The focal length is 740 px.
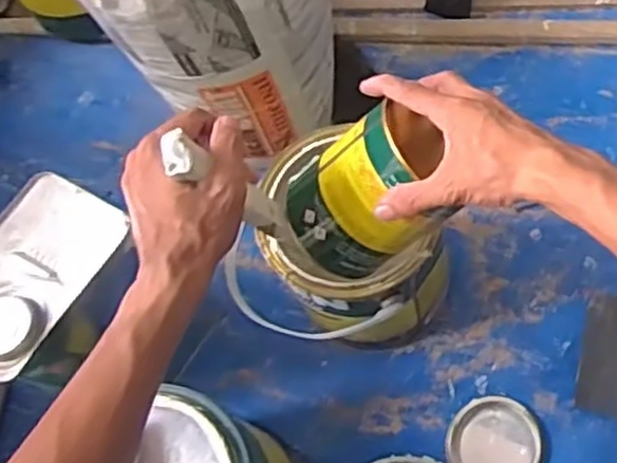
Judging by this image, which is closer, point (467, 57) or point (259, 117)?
point (259, 117)

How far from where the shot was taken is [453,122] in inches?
20.16

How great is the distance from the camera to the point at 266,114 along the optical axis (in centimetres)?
80.8

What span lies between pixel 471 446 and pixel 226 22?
0.469m

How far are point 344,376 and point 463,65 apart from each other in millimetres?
402

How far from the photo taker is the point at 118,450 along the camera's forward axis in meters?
0.462

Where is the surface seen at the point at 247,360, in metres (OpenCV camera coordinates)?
(-0.056, 0.135, 0.820)

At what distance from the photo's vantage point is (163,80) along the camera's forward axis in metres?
0.776

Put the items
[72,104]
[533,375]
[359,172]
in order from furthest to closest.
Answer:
[72,104] > [533,375] > [359,172]

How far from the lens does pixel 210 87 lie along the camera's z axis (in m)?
0.759

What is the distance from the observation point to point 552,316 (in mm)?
765

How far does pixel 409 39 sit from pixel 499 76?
0.122 m

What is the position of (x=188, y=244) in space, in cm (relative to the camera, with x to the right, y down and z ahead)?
(-7.4, 0.8, 52.4)

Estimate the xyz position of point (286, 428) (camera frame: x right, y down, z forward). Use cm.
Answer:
(-1.5, 19.8, 78.2)

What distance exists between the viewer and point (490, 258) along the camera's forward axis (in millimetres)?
803

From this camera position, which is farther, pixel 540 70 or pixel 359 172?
pixel 540 70

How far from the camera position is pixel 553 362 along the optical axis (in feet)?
2.453

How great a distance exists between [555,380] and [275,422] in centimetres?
28.9

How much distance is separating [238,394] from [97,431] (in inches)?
14.07

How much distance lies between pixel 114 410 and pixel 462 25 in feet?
2.093

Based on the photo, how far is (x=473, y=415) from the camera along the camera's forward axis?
2.446ft

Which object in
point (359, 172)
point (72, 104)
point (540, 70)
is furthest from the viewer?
point (72, 104)
